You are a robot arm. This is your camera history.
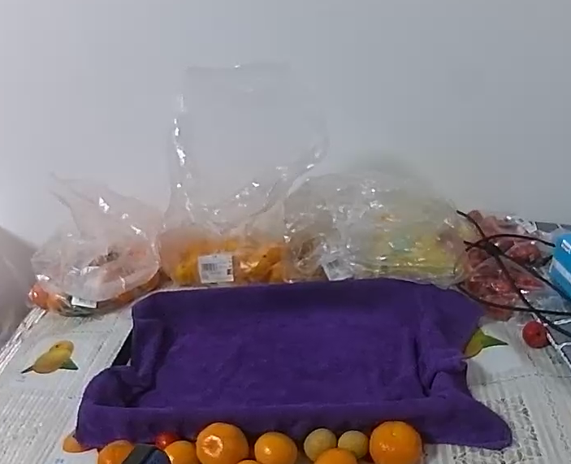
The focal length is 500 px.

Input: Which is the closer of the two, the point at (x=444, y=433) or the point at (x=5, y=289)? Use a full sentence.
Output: Comparing the point at (x=444, y=433) with the point at (x=5, y=289), the nearer to the camera is the point at (x=444, y=433).
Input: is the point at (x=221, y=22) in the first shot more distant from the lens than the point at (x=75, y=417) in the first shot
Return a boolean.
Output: True
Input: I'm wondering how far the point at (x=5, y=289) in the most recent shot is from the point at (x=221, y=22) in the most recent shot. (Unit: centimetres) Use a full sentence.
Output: Between the point at (x=221, y=22) in the most recent shot and the point at (x=5, y=289) in the most recent shot, the distance is 53.1cm.
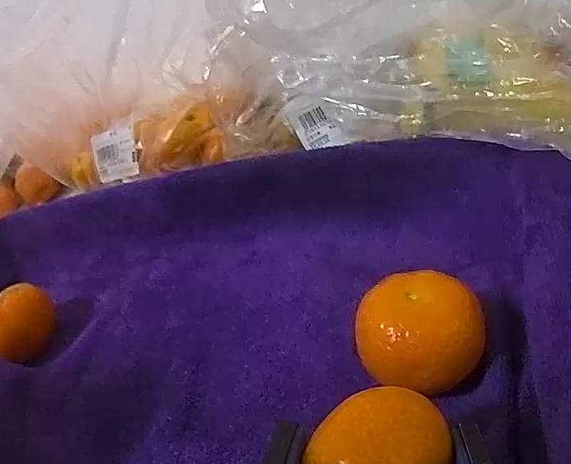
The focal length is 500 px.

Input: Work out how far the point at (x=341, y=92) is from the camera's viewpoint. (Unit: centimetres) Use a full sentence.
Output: The estimated depth of the point at (x=341, y=92) from the camera is 23.0cm.
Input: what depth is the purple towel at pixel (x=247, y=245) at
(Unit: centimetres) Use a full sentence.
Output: Judging by eye, the purple towel at pixel (x=247, y=245) is 24.5cm from the camera.
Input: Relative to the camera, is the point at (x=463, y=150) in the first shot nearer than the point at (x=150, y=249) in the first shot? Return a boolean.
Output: False
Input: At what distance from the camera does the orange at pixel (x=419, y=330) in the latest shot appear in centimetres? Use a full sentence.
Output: The depth of the orange at pixel (x=419, y=330) in the latest shot is 13.8cm.
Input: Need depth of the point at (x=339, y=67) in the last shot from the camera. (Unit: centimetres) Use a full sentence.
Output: The camera depth at the point at (x=339, y=67) in the last shot is 22.6cm.
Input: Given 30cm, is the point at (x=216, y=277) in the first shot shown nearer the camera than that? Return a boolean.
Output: False
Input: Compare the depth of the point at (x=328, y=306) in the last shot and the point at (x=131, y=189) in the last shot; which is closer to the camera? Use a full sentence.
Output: Out of the point at (x=328, y=306) in the last shot and the point at (x=131, y=189) in the last shot, closest to the camera is the point at (x=328, y=306) in the last shot.
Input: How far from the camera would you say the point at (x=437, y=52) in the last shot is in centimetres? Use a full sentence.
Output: Along the camera's viewing axis, the point at (x=437, y=52) in the last shot is 19.9cm out.
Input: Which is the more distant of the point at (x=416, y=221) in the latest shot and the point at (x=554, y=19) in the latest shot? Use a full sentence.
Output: Between the point at (x=554, y=19) in the latest shot and the point at (x=416, y=221) in the latest shot, the one that lies farther from the camera is the point at (x=416, y=221) in the latest shot.
